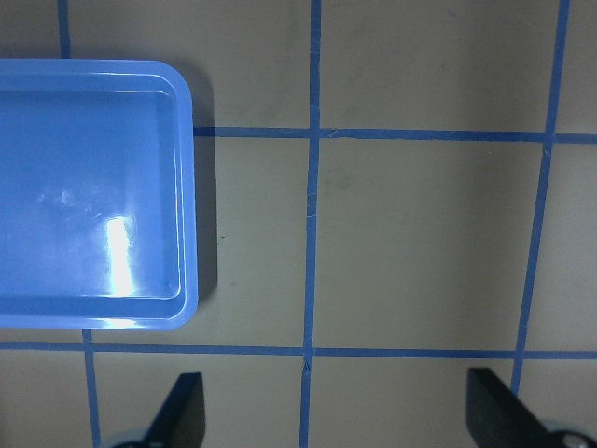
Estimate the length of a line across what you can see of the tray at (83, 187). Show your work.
True span: about 26.7 cm
Opposite edges: (99, 60), (99, 329)
Span in pixels = 329 - 60 = 269 px
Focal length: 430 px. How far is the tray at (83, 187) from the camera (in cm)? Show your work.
Depth = focal length * true span / span in pixels = 430 * 26.7 / 269 = 42.7 cm
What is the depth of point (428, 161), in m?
0.443
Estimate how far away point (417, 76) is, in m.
0.426
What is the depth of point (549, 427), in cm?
50.6
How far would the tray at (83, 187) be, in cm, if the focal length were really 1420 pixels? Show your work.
Depth = focal length * true span / span in pixels = 1420 * 26.7 / 269 = 140.9 cm
